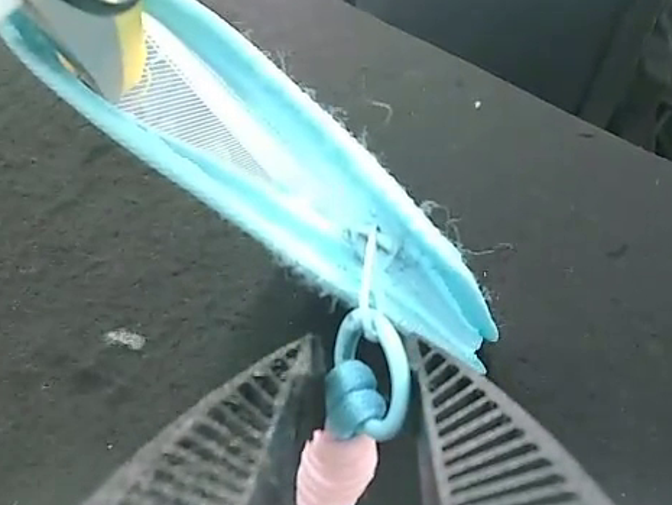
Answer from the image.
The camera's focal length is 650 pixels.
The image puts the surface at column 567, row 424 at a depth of 27.0 centimeters.
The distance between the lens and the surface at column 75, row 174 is 35.5 centimeters.
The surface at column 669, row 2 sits 58.0 centimeters from the camera.
